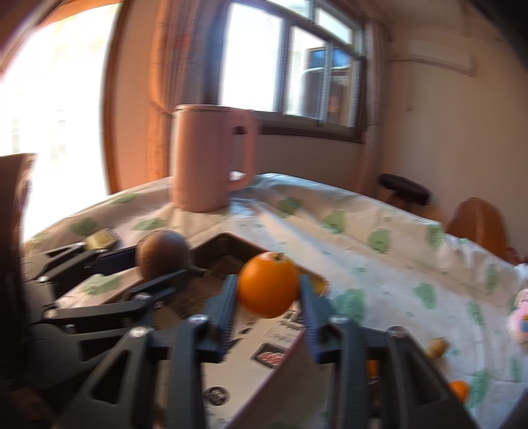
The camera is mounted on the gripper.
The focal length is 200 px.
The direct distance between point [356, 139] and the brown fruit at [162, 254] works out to 2279mm.
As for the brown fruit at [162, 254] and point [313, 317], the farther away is the brown fruit at [162, 254].
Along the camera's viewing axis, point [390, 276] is 267mm out.
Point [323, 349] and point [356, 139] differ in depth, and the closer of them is point [323, 349].
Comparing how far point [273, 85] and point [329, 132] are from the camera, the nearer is point [273, 85].
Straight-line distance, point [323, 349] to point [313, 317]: 17mm.
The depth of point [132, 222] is 338mm.
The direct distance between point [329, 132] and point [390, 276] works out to 1689mm.
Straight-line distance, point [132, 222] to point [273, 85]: 1376mm.
